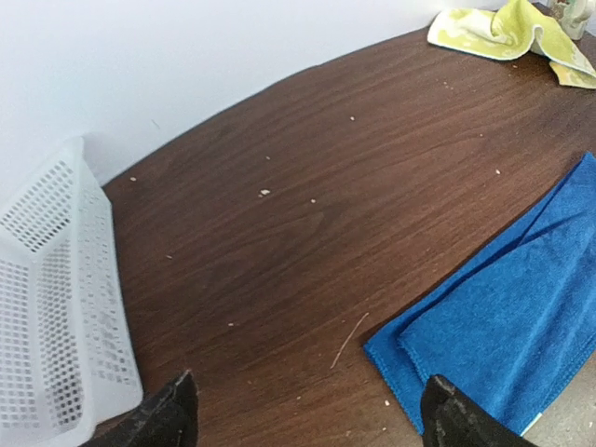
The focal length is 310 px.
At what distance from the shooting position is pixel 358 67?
1.325 feet

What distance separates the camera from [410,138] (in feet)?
1.07

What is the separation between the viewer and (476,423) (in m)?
0.06

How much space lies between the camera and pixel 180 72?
0.35m

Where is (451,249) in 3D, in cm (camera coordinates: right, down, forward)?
(13.1, 1.5, 26.2)

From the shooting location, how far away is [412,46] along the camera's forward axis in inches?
16.08

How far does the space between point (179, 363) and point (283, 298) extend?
121 millimetres

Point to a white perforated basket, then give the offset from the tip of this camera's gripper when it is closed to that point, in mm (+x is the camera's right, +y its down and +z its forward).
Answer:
(52, 307), offset (-349, 50, 232)

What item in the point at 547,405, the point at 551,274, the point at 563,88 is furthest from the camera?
the point at 563,88

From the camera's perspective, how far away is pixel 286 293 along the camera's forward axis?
0.28 metres

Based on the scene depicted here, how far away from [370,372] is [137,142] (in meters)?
0.41

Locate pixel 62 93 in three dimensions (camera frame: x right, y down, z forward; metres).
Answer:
(-0.303, -0.173, 0.282)

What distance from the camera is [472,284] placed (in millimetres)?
228

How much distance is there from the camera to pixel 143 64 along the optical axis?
314mm

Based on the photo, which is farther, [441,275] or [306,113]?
[306,113]

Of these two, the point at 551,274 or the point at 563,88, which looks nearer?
the point at 551,274

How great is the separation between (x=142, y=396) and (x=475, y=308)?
31.5 centimetres

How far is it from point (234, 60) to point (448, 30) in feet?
1.12
